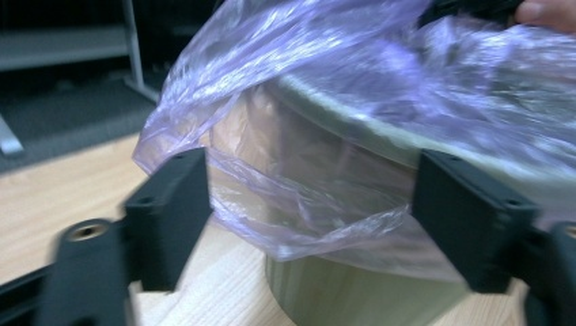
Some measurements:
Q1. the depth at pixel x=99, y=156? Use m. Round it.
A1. 0.4

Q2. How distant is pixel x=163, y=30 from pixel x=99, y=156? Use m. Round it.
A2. 1.6

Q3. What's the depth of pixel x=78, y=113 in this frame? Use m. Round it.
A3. 1.6

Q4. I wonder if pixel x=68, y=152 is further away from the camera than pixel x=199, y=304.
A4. yes

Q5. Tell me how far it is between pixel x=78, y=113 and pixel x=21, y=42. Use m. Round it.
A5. 0.4

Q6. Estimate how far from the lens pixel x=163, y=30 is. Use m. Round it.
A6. 1.7

